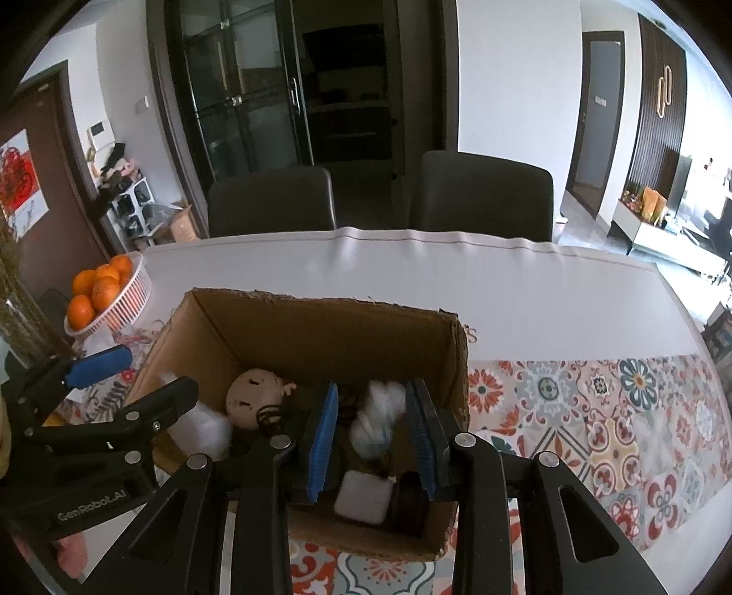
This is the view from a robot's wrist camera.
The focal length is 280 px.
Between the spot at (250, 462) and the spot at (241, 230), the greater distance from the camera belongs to the spot at (241, 230).
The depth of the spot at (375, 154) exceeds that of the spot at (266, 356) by 252.0 cm.
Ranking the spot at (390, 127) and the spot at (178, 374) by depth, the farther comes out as the spot at (390, 127).
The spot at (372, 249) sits 50.5 cm from the camera.
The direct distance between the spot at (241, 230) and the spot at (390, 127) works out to 110.8 cm.
